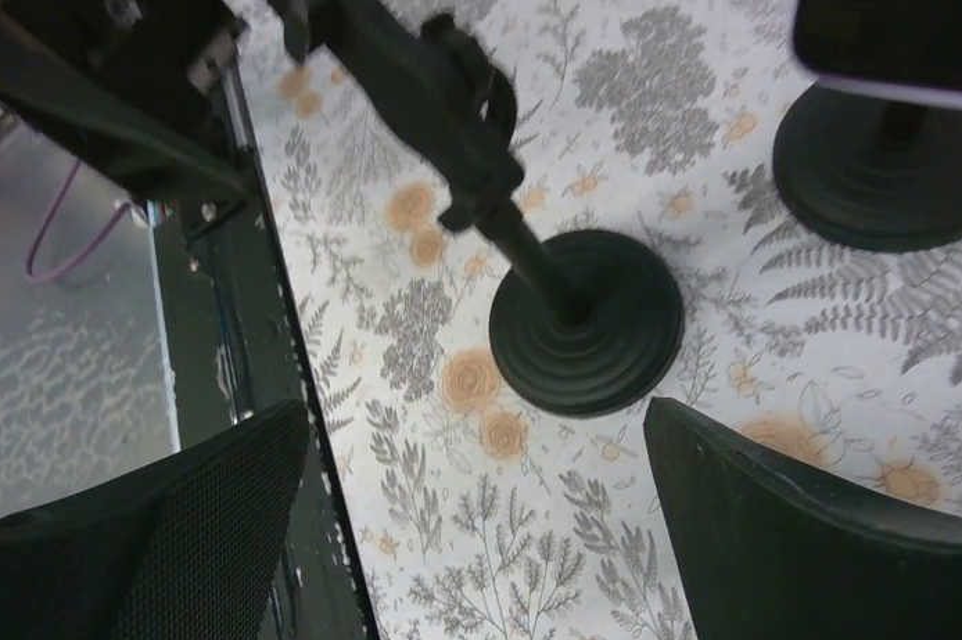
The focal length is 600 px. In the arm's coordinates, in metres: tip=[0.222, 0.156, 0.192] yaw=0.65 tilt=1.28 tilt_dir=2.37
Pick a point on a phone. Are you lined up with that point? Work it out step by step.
Phone: pixel (958, 54)
Where the gripper would land if lowered vertically: (637, 493)
Offset right in the image: about 0.127 m
Offset up in the image: about 0.092 m
Image right, in the arm's axes = (cos(yaw), sin(yaw)) = (cos(0.65), sin(0.65)) = (0.796, 0.605)
Image up, in the arm's axes = (-sin(yaw), cos(yaw)) = (-0.605, 0.796)
Move = offset right * image right + offset up * image up = 0.127 * (0.796, 0.605) + 0.092 * (-0.605, 0.796) = (0.045, 0.150) m
New position = tip + move = (0.222, 0.156) + (0.045, 0.150) = (0.267, 0.306) m
Distance to move = sqrt(0.045^2 + 0.150^2) = 0.157 m
Lined up (within 0.02 m)? 0.157 >= 0.02, so no
